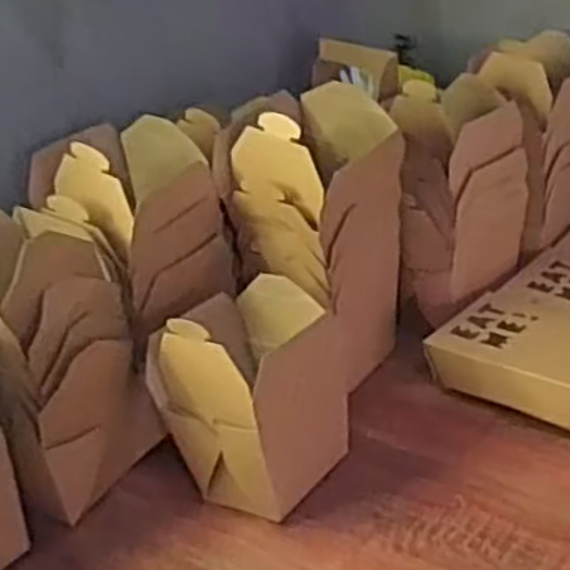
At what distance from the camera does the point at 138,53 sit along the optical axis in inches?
30.71

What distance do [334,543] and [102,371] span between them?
18.5cm

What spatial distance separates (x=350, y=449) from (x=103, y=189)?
248 millimetres

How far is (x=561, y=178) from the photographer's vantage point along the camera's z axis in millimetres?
788

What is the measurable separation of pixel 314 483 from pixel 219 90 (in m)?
0.40

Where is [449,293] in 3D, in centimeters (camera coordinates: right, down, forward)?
(13.6, 0.8, 73.8)

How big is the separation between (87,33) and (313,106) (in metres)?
0.19

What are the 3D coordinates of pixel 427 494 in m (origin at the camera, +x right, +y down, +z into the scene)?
(0.098, 0.144, 0.614)

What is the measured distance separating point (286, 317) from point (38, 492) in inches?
7.55

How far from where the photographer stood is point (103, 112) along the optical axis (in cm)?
76.4

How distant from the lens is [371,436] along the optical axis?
2.209ft

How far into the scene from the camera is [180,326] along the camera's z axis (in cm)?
56.6

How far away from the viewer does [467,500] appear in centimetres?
60.3

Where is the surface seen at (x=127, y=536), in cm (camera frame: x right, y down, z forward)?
(-10.3, 17.0, 63.5)

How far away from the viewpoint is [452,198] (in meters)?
0.69

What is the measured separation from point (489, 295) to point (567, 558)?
0.25 metres

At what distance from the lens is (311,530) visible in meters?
0.60

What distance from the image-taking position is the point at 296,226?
0.63m
